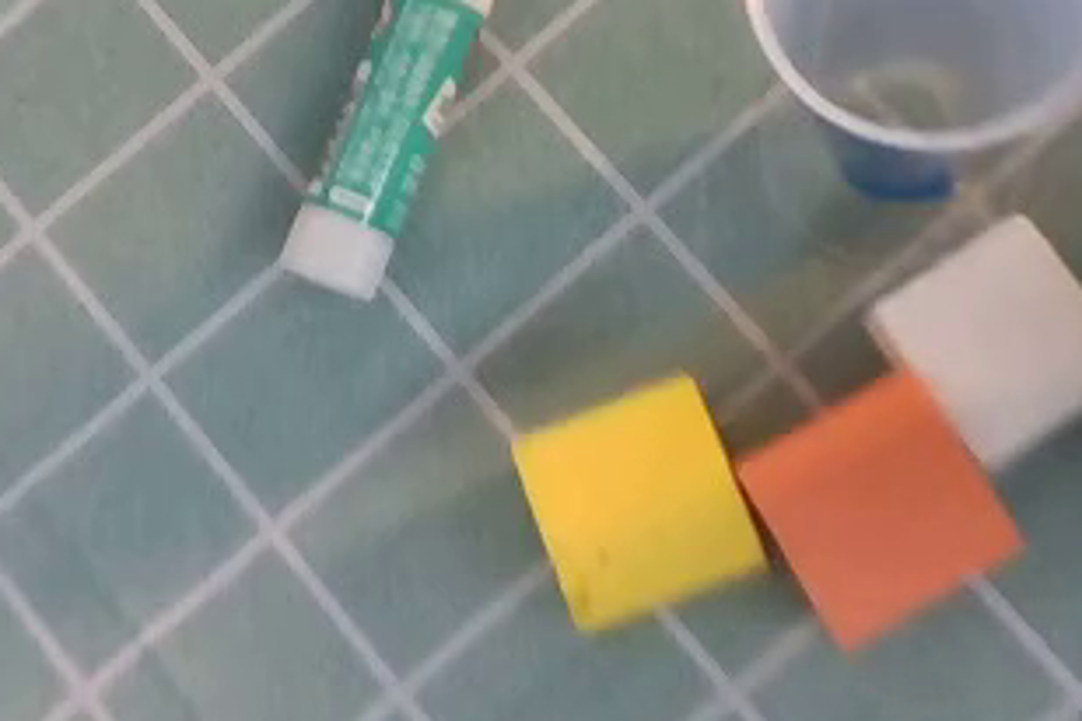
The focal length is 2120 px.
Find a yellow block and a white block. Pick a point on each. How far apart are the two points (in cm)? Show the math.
Yellow block: pixel (632, 488), depth ~ 37.0 cm
White block: pixel (1003, 334), depth ~ 37.4 cm
Offset across the image ~ 7.0 cm
Depth offset = 37.4 - 37.0 = 0.4 cm
Total distance = sqrt(offset across the image**2 + depth offset**2) = sqrt(7.0**2 + 0.4**2) = 7.0 cm
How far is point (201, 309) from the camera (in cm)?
42.6
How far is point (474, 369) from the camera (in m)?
0.416
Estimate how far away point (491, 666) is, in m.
0.402
